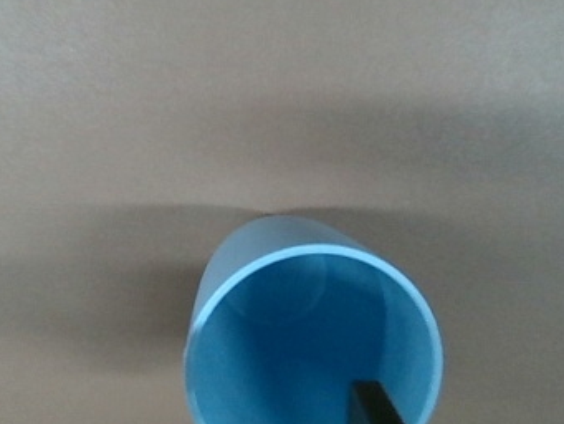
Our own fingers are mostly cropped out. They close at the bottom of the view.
Q: lateral offset of the cup seen at (293, 358) from the end effector's fingertips.
=> 47 millimetres right
How much more must the gripper move forward for its fingers to be level with the cup seen at (293, 358)?
=> 99 millimetres
